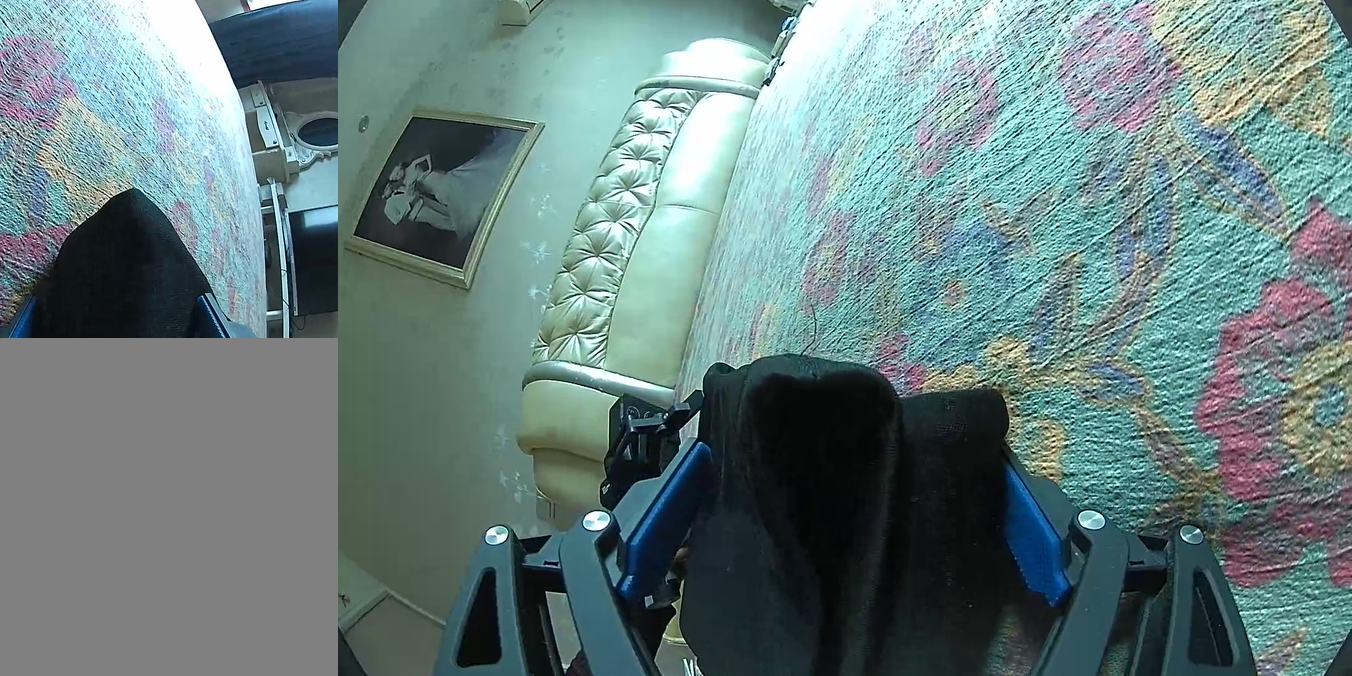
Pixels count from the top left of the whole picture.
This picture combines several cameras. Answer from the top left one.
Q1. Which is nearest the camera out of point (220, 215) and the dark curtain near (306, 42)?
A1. point (220, 215)

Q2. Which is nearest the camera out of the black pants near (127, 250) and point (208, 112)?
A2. black pants near (127, 250)

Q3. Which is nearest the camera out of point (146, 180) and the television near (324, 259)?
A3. point (146, 180)

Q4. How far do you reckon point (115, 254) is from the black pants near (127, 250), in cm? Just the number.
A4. 0.6

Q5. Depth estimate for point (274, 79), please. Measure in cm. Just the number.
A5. 342.2

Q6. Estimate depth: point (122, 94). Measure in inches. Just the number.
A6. 10.9

